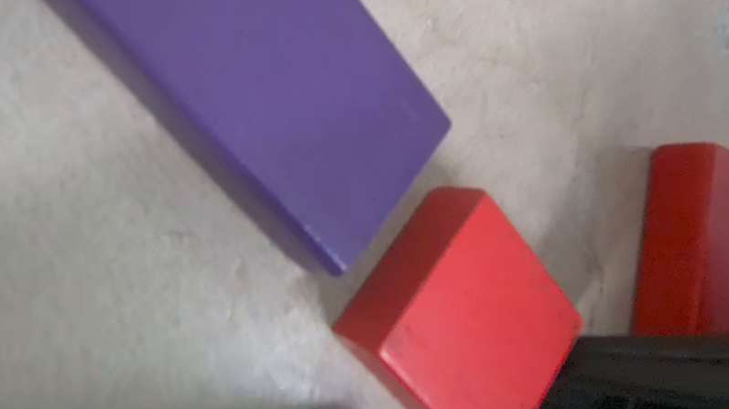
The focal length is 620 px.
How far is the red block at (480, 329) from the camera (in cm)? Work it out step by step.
Real size ≈ 3.4 cm
Opposite edges: (382, 260), (552, 381)
Size in pixels = √((552 − 382)² + (381 − 260)²) = 209 px
Depth = focal length × real size / size in pixels = 620 × 3.4 / 209 = 10.1 cm
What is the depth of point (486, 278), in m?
0.095
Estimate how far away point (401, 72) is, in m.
0.089
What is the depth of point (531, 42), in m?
0.125
